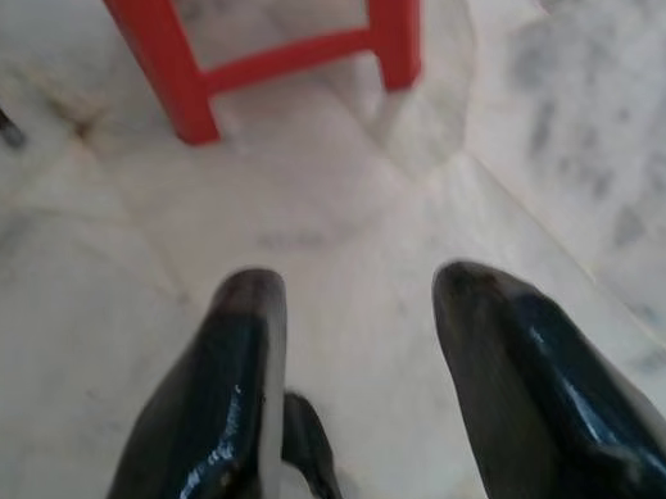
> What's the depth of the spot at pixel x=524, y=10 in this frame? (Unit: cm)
73.7 cm
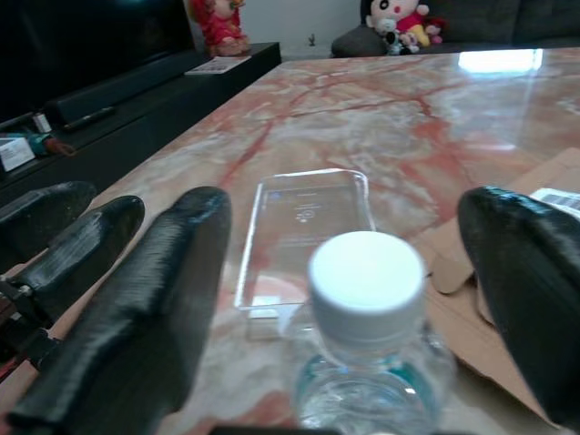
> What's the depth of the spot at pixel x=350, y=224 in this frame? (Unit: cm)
31.1 cm
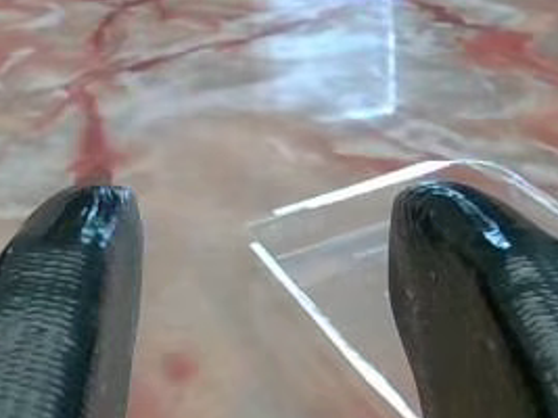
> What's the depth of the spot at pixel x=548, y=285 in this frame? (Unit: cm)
7.5 cm
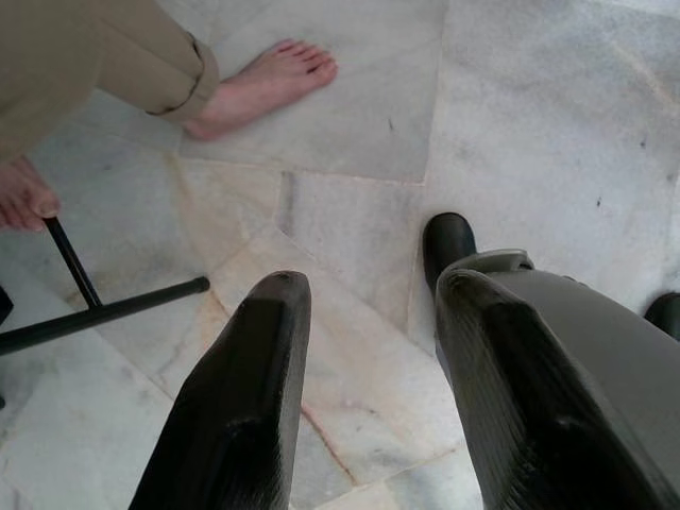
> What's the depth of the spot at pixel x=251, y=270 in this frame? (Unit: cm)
67.2 cm
